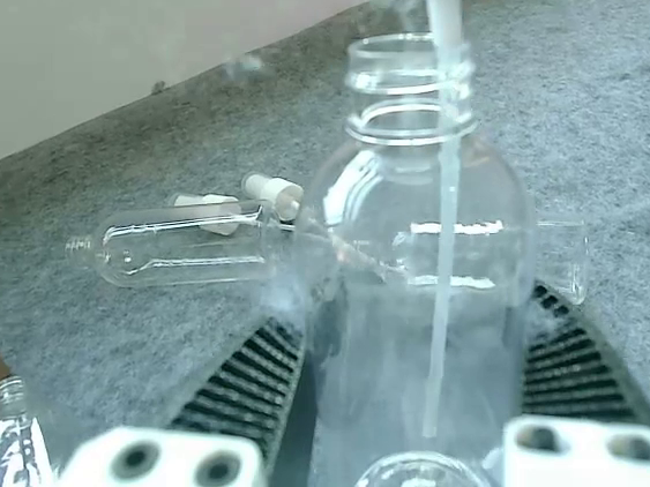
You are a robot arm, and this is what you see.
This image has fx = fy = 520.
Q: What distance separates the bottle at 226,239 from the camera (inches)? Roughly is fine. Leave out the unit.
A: 12
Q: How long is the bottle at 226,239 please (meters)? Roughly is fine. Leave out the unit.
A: 0.13
